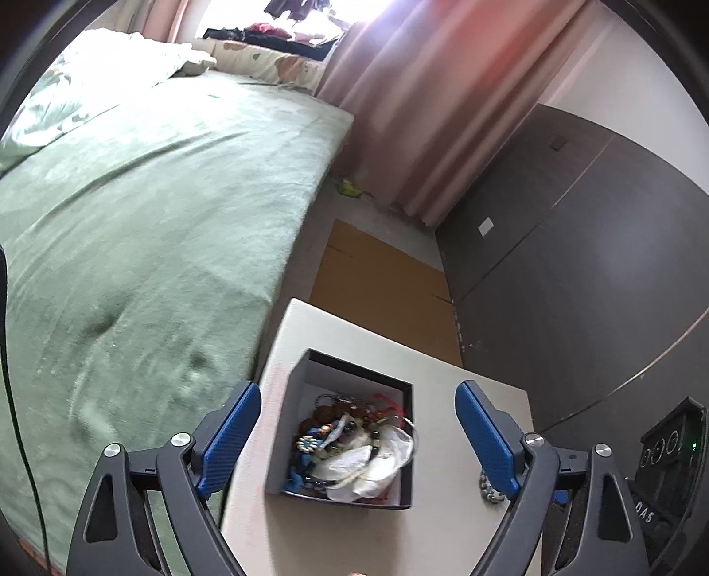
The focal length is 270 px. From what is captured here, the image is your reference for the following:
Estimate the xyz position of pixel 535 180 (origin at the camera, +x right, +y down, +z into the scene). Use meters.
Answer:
(0.813, -0.580, 0.945)

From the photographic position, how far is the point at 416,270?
52.20 inches

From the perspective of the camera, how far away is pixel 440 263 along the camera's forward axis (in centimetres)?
149.4

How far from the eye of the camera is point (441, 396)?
0.32m

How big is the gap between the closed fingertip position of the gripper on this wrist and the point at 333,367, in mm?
95

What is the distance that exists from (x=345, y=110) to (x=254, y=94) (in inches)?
21.12

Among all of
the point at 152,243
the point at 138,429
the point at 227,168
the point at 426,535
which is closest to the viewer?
the point at 138,429

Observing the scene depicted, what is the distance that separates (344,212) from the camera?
1.34m

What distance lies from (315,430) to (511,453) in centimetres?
15.7

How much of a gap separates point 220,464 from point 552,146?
1480 millimetres

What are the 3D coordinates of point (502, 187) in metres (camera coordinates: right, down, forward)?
(0.757, -0.628, 1.178)

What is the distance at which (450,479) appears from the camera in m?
0.25

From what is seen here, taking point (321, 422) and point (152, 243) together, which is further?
point (152, 243)

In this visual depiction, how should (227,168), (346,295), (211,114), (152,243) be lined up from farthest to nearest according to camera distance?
(346,295) > (211,114) > (227,168) > (152,243)

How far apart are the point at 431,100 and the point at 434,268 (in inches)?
36.01

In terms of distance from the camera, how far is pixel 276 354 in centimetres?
25.5

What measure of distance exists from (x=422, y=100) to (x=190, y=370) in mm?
1465

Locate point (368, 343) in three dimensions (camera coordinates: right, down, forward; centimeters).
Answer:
(1.4, 4.2, 32.0)

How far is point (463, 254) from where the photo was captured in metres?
1.34

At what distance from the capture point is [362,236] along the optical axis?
1.29 meters

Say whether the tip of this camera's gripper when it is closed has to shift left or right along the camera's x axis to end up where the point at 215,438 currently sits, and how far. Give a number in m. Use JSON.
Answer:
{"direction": "left", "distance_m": 0.045}

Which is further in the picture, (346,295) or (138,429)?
(346,295)

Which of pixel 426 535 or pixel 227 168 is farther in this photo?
pixel 227 168

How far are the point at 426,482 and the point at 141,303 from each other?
343mm

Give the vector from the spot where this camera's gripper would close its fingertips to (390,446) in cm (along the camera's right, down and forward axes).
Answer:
(2.8, 8.0, 7.4)

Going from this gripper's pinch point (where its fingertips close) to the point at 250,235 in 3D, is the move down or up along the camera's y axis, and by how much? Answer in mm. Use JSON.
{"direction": "up", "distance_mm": 133}

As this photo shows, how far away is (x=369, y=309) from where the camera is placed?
3.300 feet
